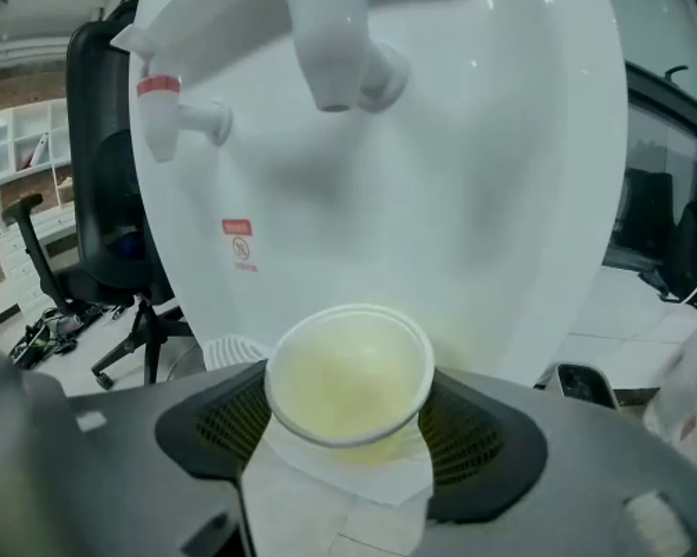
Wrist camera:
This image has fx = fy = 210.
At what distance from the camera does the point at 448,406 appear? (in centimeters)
About 6.5 cm.
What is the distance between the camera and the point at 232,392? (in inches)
Approximately 2.4 in.
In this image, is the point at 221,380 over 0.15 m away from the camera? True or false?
False.
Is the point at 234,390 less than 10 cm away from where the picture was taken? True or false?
True.
